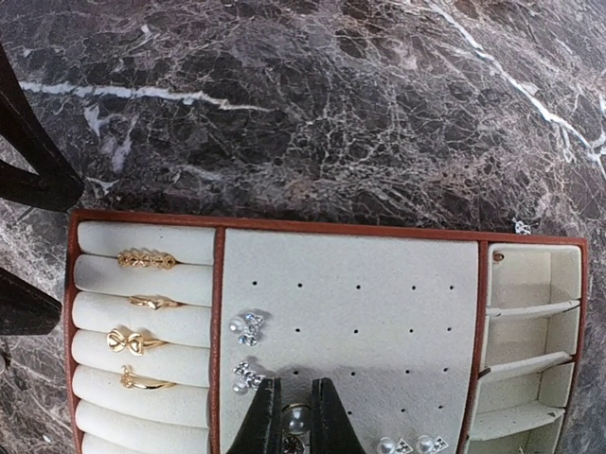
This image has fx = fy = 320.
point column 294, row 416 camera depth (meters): 0.093
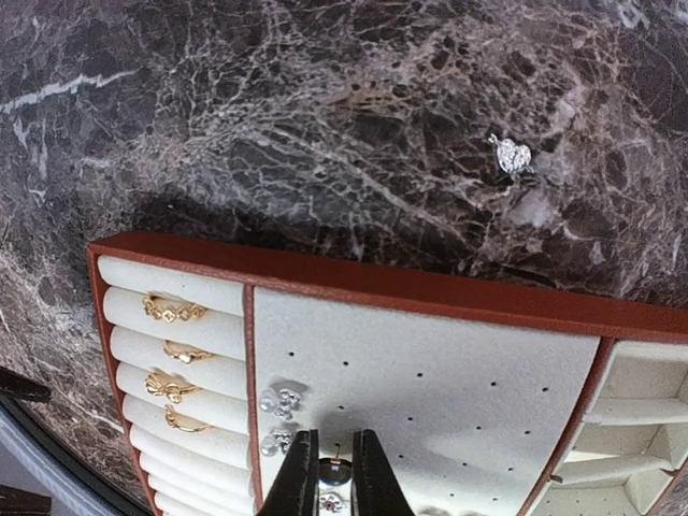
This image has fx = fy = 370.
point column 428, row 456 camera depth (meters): 0.091
